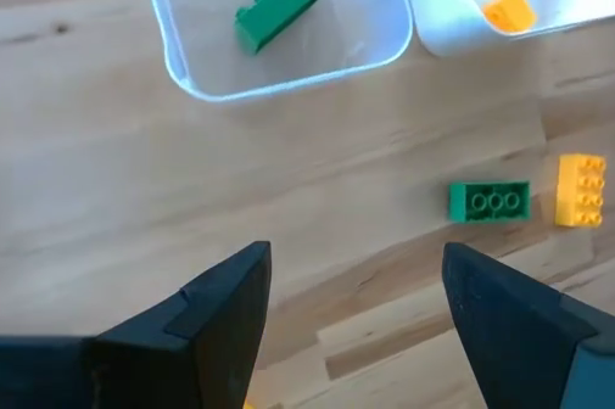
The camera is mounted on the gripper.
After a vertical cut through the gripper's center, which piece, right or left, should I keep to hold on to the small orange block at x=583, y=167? right
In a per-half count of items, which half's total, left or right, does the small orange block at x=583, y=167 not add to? left
